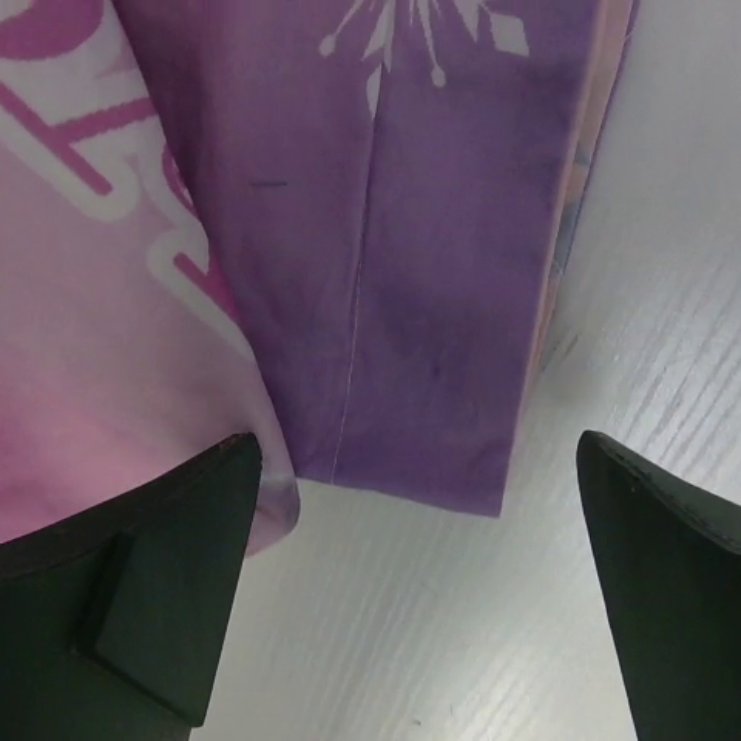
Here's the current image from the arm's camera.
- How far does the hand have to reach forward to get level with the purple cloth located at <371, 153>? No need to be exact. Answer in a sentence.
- The purple cloth located at <371, 153> is 5 cm ahead.
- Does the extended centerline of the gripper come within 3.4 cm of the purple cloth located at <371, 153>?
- no
